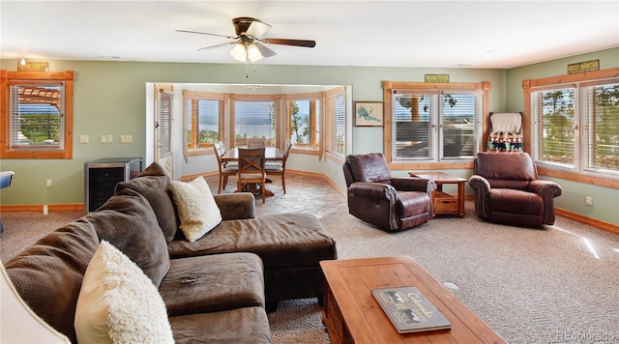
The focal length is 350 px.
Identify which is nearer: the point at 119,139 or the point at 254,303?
the point at 254,303

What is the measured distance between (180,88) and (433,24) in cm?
618

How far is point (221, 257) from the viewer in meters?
2.27

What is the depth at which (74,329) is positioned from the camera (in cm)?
99

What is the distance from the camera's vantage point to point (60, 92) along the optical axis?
536 cm

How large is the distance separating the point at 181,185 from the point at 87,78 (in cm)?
390

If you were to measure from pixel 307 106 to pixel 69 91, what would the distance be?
5.22m

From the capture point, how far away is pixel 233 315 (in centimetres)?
163

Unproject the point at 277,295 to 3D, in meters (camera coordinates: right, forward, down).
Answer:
(-0.23, 2.48, 0.87)

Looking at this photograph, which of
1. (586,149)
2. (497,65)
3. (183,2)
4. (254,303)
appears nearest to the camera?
(254,303)

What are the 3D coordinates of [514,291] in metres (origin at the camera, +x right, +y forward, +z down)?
(1.64, 2.81, 0.96)

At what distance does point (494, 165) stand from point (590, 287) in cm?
254

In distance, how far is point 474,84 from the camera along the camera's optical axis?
239 inches

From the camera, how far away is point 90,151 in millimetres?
5438

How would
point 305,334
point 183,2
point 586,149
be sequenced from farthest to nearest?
point 586,149
point 183,2
point 305,334

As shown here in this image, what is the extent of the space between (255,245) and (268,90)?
733 cm

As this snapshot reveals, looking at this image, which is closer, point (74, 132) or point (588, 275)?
point (588, 275)

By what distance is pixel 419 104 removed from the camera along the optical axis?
239 inches

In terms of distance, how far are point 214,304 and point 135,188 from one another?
1028mm

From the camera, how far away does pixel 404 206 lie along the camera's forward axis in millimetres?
4305

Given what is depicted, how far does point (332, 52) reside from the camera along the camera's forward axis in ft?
15.7

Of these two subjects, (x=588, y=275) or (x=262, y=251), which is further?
(x=588, y=275)

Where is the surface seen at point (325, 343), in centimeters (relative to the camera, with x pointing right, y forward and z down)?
(10, 215, 105)
